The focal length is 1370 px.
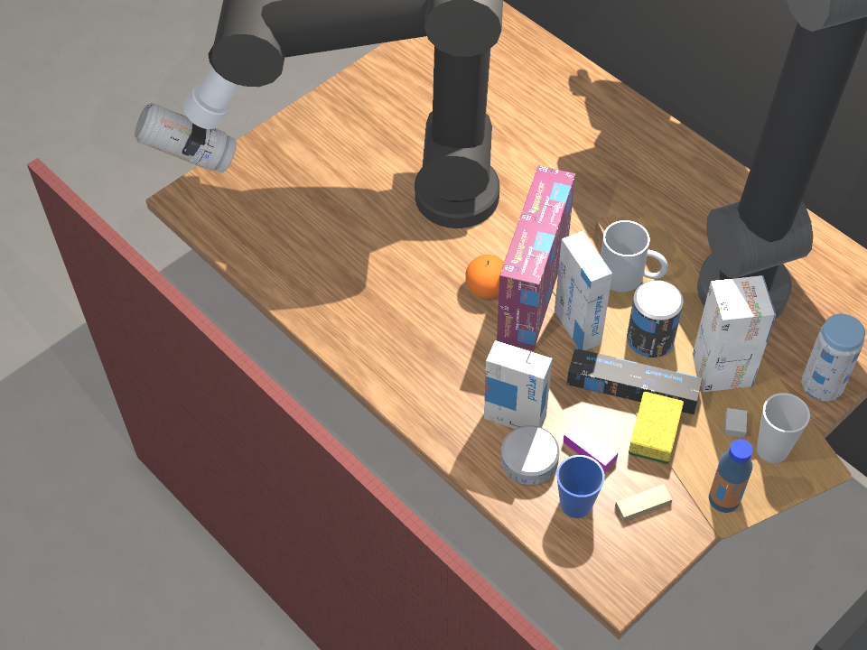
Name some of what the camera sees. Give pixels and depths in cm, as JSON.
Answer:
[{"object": "can", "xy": [529, 455], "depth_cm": 199.5}]

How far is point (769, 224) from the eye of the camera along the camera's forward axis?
78.42 inches

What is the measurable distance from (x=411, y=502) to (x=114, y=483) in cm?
60.8

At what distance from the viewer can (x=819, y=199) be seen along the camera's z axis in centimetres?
239.7

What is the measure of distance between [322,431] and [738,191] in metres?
0.912

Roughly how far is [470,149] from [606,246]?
26.5cm

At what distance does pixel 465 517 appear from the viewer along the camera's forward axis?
2742 millimetres

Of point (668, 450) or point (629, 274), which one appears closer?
point (668, 450)

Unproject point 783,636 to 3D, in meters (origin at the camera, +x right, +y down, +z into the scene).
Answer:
(0.660, 0.588, 2.590)

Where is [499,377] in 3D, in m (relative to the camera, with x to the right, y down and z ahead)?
(0.095, 0.076, 1.964)

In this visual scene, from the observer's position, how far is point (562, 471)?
6.373 ft

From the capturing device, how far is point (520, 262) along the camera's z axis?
6.648 feet

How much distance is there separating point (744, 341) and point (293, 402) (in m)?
0.659

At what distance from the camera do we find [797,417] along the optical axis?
6.495ft

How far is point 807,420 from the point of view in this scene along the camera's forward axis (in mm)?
1940

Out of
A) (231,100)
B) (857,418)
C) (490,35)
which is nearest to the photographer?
(490,35)

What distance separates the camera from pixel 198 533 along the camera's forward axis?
2.730m

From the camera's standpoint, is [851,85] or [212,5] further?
[212,5]
